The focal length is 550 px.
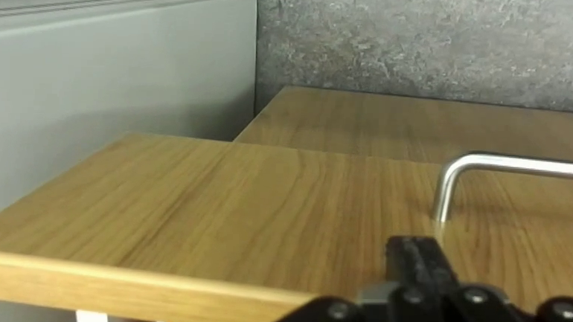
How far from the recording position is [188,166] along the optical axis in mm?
261

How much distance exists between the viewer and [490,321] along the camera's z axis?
4.45 inches

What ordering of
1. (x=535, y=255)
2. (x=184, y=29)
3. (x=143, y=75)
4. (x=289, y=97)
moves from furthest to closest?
1. (x=289, y=97)
2. (x=184, y=29)
3. (x=143, y=75)
4. (x=535, y=255)

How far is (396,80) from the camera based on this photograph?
965mm

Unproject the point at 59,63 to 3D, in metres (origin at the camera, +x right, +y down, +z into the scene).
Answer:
(-0.154, -0.066, 0.384)

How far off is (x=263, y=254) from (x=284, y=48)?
2.714 ft

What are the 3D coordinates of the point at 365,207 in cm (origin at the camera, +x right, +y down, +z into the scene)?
(3.4, 2.0, 23.2)

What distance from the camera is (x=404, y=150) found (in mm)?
584

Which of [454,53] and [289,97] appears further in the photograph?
[454,53]

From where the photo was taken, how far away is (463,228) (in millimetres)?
221

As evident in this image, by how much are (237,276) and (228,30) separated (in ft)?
2.16

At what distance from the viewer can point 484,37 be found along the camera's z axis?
3.015 feet

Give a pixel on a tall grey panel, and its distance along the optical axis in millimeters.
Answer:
[54, 98], 380 millimeters

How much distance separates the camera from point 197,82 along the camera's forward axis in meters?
0.67

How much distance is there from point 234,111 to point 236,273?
70.7 centimetres

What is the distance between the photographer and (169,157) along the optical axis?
0.885 feet

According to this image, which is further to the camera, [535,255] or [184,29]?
[184,29]

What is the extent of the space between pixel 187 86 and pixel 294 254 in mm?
478
